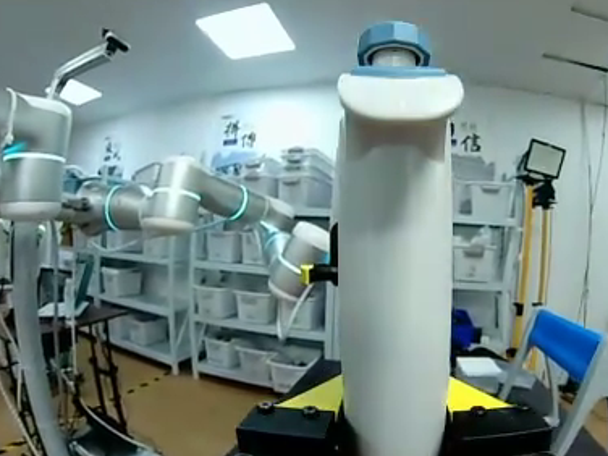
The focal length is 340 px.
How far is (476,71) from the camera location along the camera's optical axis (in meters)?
2.337

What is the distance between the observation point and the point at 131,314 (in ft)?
10.052

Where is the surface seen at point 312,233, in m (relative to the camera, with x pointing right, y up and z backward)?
(0.019, -0.012, -0.743)

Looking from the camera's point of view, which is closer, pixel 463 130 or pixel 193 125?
pixel 463 130

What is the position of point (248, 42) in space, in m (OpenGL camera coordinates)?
(-0.515, 1.417, -2.366)

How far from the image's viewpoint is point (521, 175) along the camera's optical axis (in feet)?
5.553

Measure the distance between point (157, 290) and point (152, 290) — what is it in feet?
0.246

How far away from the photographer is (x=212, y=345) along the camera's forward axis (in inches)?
101.61

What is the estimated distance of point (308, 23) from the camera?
6.949ft

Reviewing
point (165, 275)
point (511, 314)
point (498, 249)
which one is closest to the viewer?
point (511, 314)

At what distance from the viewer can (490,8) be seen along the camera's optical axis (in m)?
1.550

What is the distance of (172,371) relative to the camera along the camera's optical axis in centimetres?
264.7

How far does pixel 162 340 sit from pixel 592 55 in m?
4.364

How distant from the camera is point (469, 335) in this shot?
1.849 metres

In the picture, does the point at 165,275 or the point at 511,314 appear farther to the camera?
the point at 165,275

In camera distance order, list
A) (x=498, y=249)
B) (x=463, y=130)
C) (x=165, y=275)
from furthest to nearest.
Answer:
(x=165, y=275) → (x=463, y=130) → (x=498, y=249)

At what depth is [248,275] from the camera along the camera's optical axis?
9.653 ft

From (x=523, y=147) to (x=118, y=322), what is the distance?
4.049 metres

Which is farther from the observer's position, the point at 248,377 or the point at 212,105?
the point at 212,105

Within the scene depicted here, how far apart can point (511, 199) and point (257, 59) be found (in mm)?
2304

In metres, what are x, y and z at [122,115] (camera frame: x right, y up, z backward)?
(-2.507, 1.473, -3.912)

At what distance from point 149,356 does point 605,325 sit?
4049 mm

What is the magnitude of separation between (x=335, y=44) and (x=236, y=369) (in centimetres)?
259.0
